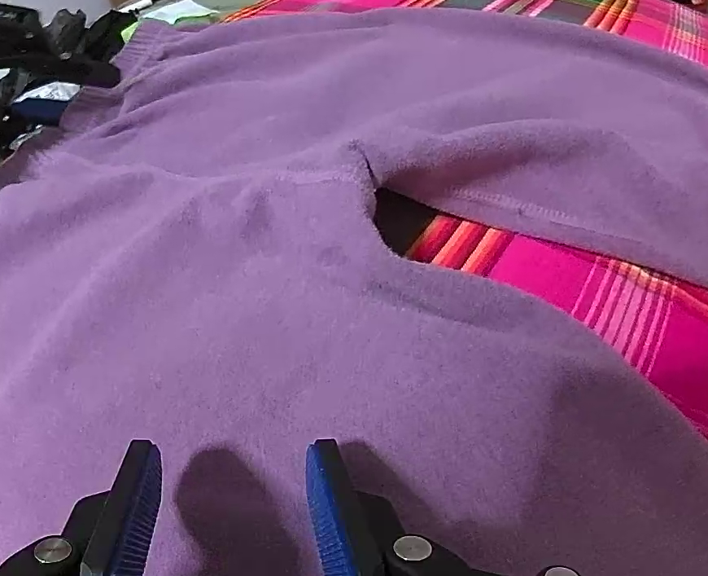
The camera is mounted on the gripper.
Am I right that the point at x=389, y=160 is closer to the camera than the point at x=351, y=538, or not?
No
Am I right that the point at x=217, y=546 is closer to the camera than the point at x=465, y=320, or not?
Yes
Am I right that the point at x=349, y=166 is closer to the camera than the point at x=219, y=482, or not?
No
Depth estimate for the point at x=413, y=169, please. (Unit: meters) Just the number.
0.158
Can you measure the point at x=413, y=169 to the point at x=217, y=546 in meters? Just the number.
0.124
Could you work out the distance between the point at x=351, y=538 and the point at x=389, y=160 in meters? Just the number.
0.110
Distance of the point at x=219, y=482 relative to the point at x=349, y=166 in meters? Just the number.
0.099
